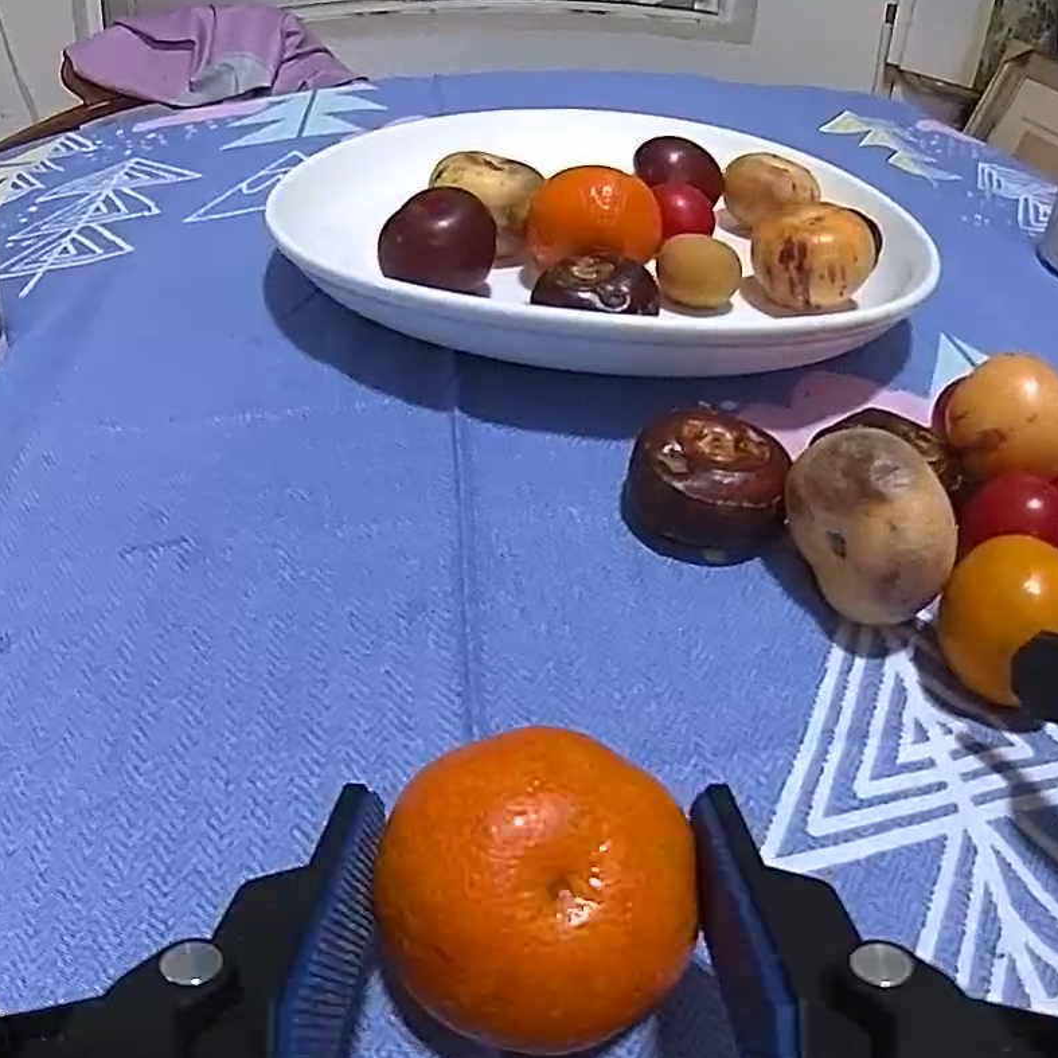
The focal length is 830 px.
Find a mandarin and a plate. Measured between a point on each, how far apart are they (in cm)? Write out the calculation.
Mandarin: at (534, 873), depth ≈ 9.9 cm
Plate: at (332, 206), depth ≈ 30.3 cm
Offset across the image ≈ 21.2 cm
Depth offset = 30.3 − 9.9 = 20.4 cm
Distance = √(offset across the image² + depth offset²) = √(21.2² + 20.4²) = 29.4 cm
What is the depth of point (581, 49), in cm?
120.2
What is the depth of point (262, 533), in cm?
19.7
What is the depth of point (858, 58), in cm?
124.7
